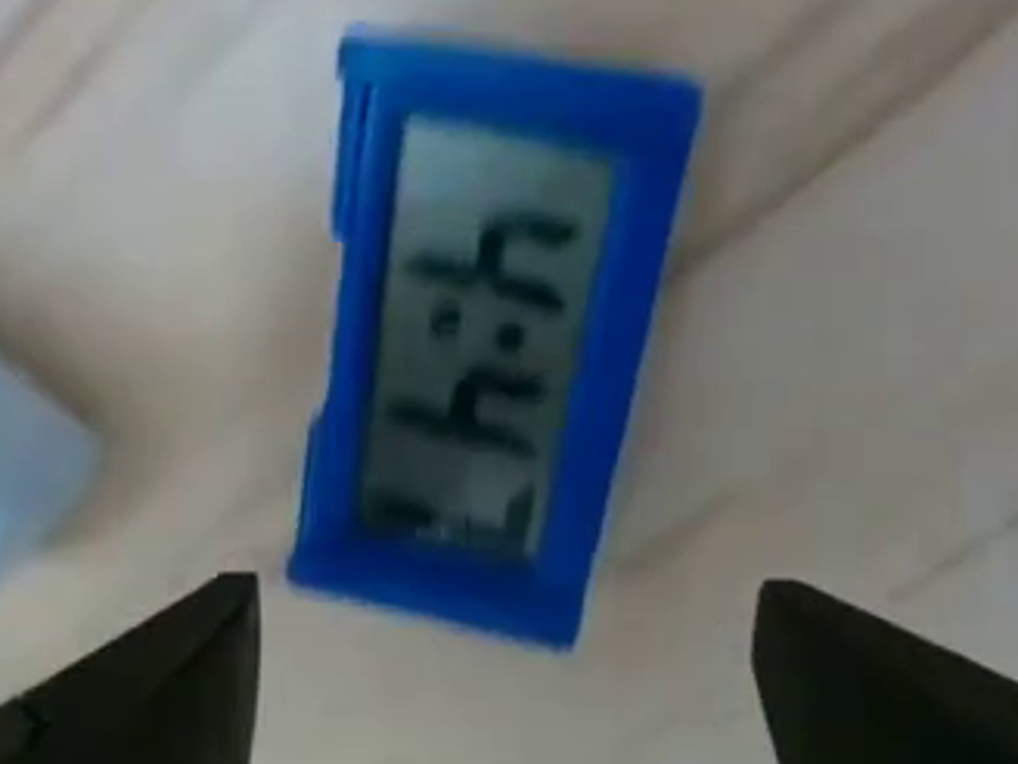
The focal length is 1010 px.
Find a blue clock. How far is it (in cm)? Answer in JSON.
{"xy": [516, 150], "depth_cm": 10.3}
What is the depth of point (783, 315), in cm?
11.2
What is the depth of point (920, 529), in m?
0.12
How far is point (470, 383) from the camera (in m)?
0.11
